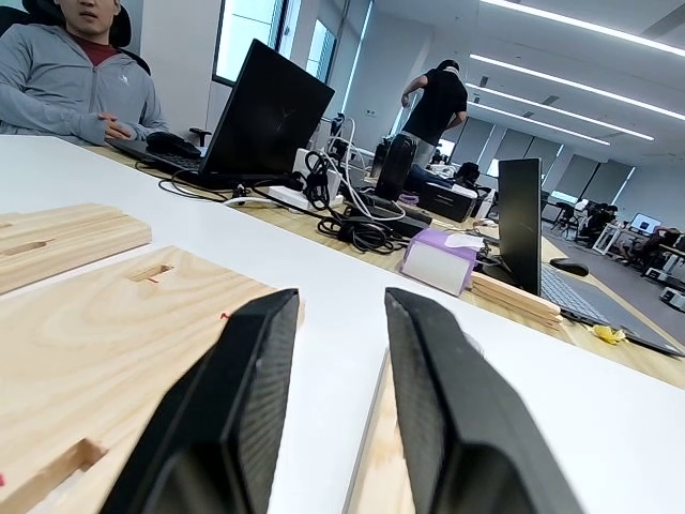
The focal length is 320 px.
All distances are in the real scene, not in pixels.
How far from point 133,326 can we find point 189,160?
617 millimetres

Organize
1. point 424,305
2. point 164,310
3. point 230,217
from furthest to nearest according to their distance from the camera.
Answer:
point 230,217, point 164,310, point 424,305

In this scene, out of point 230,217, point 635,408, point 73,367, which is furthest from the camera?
point 230,217

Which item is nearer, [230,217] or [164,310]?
[164,310]

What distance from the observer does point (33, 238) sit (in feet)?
0.821

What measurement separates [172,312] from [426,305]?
190 mm

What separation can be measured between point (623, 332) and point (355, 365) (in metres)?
0.520

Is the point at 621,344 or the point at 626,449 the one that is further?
the point at 621,344

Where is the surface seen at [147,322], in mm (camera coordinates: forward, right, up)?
(200, -119, -28)

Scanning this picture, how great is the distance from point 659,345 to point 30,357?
768 millimetres

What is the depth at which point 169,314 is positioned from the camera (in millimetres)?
211

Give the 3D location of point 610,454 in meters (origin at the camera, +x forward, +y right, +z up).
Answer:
(0.250, 0.209, -0.138)

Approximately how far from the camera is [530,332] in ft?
1.389

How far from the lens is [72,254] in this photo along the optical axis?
0.254 m

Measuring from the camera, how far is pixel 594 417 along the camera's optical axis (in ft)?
0.949

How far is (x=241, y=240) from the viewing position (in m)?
0.417

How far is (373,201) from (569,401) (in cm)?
67.9

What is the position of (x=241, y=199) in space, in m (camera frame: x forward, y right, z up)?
(0.569, -0.176, 0.135)

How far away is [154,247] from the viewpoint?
0.333 metres

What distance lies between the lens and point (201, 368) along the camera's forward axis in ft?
0.211

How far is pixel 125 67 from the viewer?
3.362ft

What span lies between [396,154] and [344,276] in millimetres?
799

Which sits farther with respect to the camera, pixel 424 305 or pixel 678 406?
pixel 678 406
